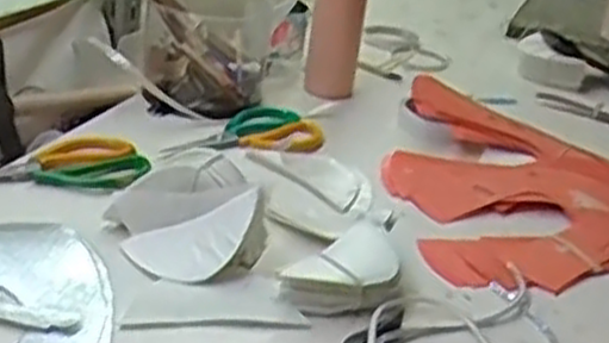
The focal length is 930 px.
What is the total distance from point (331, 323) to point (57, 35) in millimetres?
552

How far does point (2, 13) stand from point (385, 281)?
52.8cm

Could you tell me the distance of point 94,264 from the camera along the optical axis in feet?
2.484

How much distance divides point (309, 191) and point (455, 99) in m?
0.264

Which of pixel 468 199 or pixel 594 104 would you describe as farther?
pixel 594 104

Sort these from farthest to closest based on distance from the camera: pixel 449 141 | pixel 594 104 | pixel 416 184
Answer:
pixel 594 104 → pixel 449 141 → pixel 416 184

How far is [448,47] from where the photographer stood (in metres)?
1.427

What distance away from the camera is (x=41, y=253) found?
2.479ft

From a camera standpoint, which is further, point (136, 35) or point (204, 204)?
point (136, 35)

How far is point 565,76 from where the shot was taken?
4.408 feet

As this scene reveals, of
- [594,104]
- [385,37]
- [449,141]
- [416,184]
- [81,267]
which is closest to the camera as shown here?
[81,267]

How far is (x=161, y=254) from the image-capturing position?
758 millimetres

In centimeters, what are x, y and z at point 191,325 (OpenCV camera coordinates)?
(-8.5, 11.6, 70.1)

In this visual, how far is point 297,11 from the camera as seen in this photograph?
1201 mm

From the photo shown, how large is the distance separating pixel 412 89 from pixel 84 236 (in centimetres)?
45.8

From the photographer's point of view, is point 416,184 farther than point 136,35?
No

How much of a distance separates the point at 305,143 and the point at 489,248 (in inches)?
9.95

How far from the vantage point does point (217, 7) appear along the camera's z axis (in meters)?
1.303

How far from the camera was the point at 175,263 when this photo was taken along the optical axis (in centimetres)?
75.5

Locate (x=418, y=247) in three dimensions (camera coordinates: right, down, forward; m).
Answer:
(0.106, 0.070, 0.862)

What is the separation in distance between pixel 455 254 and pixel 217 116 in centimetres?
35.3

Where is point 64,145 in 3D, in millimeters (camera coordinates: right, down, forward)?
(-240, -26, 926)

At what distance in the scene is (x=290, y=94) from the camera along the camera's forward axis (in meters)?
1.213
